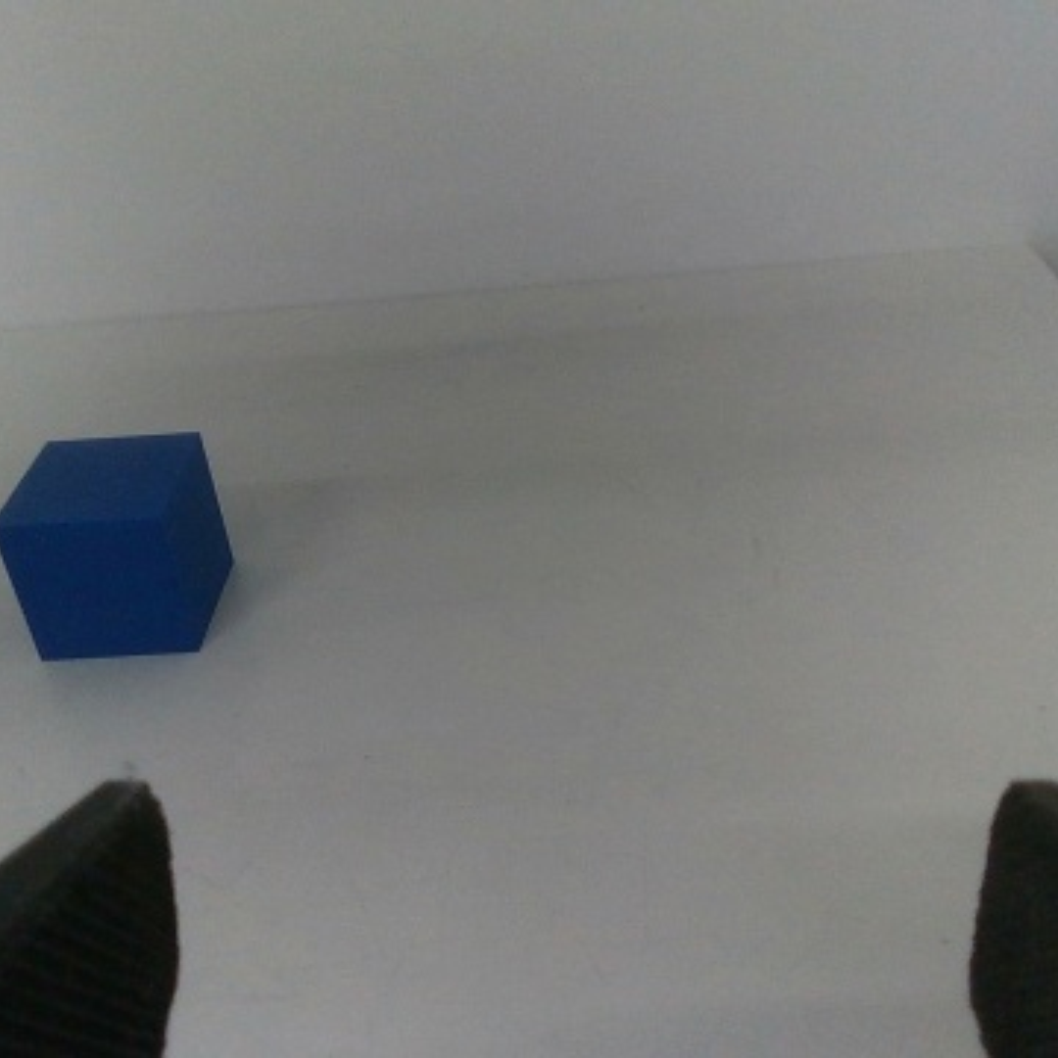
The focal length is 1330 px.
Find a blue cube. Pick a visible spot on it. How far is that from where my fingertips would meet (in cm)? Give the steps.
Where the fingertips would meet: at (580, 881), depth ≈ 11.9 cm
Blue cube: at (110, 524), depth ≈ 39.0 cm
Ahead = object depth - fingertip depth = 39.0 - 11.9 = 27.1 cm
Right of the fingertips ≈ -12.3 cm
Down from the fingertips ≈ -3.2 cm
Total distance = √(ahead² + right² + down²) = √(27.1² + (-12.3)² + (-3.2)²) = 29.9 cm
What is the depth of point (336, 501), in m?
0.489
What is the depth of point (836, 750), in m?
0.353
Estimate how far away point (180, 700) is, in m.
0.398
